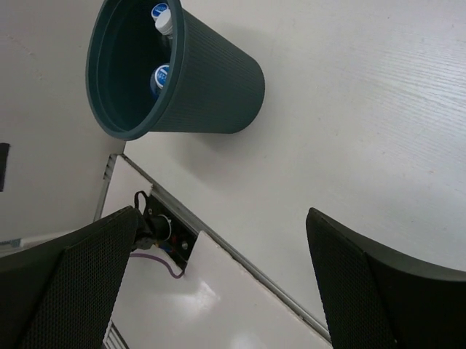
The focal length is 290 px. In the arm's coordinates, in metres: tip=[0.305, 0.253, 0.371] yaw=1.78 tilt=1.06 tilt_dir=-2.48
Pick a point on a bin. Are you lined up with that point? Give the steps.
Bin: pixel (214, 89)
Spot straight below the gripper: (375, 193)
Error right in the image ≈ -0.185 m
Error up in the image ≈ 0.153 m
Image right, in the arm's axes = (cos(yaw), sin(yaw)) = (cos(1.78), sin(1.78)) = (-0.208, 0.978)
Image up, in the arm's axes = (-sin(yaw), cos(yaw)) = (-0.978, -0.208)
Move = error right × image right + error up × image up = -0.185 × (-0.208, 0.978) + 0.153 × (-0.978, -0.208) = (-0.111, -0.213) m
Goal = tip + move = (0.305, 0.253) + (-0.111, -0.213) = (0.194, 0.040) m
Length of the move = √((-0.111)² + (-0.213)²) = 0.240 m
Lined up (within 0.02 m)? 0.240 ≥ 0.02, so no
